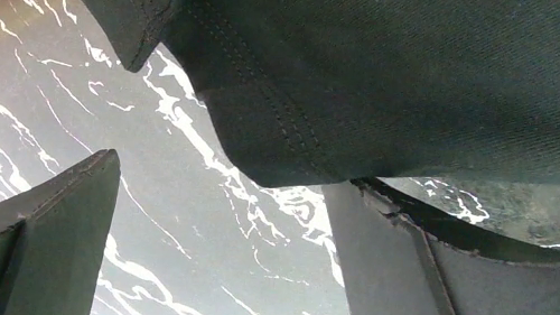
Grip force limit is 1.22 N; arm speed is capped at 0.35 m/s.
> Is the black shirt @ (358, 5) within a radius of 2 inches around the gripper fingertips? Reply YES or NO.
NO
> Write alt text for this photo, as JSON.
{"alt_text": "Black stitched fabric above a grey surface with white marble-like veins, with dark gripper fingers at the lower edges"}
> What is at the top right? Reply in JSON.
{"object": "black fabric with stitched seams"}
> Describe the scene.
A piece of black fabric with visible stitching fills much of the upper part of the view. Below it is a grey surface with white marble-like veins, and dark gripper fingers reach in from the lower left and lower right.
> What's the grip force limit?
The grip force limit is 1.22 N.
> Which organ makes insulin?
The pancreas
